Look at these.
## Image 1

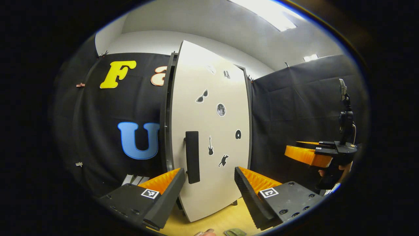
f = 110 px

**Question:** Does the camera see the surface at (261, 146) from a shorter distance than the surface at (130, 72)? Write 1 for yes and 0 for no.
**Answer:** 0

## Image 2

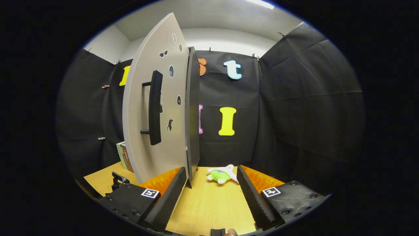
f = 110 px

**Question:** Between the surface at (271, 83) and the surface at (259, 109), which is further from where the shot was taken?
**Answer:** the surface at (259, 109)

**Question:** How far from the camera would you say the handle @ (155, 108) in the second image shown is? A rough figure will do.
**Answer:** 15 centimeters

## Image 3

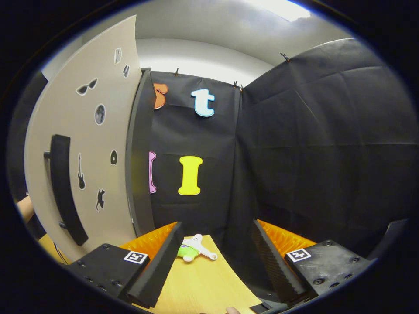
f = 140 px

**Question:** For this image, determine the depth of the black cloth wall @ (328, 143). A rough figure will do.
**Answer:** 42 centimeters

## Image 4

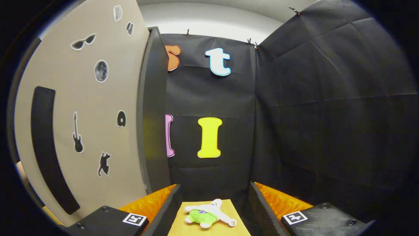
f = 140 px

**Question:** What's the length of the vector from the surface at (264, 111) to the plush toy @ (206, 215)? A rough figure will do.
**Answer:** 81 centimeters

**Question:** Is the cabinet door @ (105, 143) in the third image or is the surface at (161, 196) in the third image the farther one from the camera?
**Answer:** the surface at (161, 196) in the third image

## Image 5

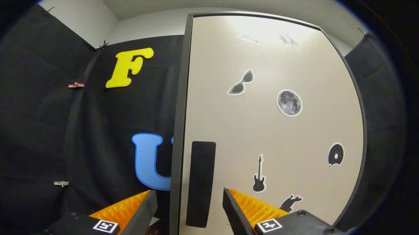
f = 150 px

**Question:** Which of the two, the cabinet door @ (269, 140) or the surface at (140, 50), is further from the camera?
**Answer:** the surface at (140, 50)

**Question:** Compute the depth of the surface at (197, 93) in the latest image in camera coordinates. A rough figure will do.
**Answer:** 23 centimeters

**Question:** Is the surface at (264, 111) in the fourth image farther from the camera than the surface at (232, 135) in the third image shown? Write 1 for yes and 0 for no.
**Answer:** 0

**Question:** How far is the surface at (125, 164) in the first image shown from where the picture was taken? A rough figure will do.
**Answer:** 55 centimeters

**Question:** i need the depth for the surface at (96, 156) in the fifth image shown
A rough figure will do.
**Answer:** 58 centimeters

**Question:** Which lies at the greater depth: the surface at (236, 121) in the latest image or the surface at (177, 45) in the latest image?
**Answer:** the surface at (177, 45) in the latest image

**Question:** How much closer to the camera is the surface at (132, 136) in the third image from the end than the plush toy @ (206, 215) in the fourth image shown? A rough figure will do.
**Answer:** 12 centimeters

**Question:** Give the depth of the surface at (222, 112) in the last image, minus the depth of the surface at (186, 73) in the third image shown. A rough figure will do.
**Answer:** -73 centimeters

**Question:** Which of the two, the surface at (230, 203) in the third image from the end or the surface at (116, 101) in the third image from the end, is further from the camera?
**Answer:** the surface at (230, 203) in the third image from the end

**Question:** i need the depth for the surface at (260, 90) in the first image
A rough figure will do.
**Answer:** 123 centimeters

